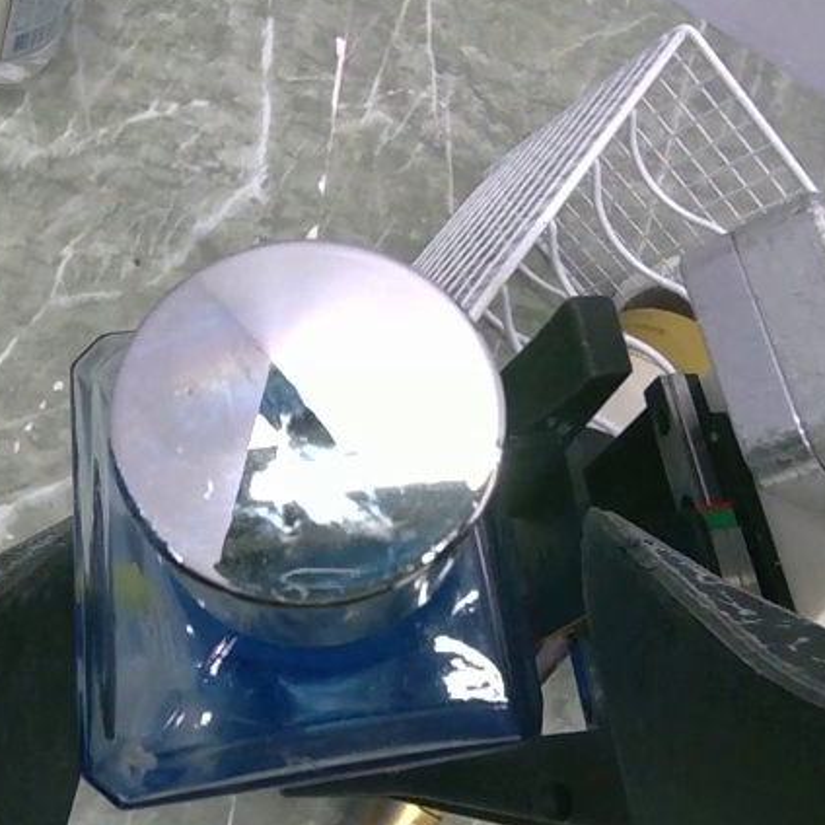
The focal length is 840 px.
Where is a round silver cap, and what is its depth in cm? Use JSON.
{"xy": [310, 388], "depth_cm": 8.1}
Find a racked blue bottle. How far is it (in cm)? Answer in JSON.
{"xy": [263, 495], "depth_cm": 7.8}
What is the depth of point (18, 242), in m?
0.34
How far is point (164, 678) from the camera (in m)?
0.10
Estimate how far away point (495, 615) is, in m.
0.10
